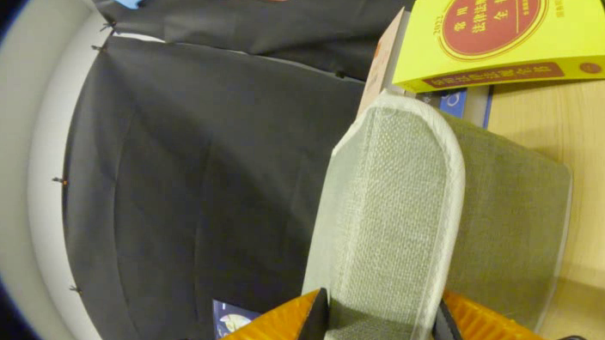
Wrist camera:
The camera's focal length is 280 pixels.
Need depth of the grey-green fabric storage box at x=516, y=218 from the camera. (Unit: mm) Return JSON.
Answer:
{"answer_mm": 127}
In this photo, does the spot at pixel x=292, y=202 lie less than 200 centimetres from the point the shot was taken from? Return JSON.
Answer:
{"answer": true}
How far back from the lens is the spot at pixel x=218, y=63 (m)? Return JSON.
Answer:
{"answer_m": 0.922}
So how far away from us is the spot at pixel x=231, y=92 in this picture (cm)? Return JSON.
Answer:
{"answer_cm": 94.3}
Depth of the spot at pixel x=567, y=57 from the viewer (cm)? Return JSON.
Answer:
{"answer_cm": 11.3}
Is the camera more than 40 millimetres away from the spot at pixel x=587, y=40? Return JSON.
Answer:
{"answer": true}
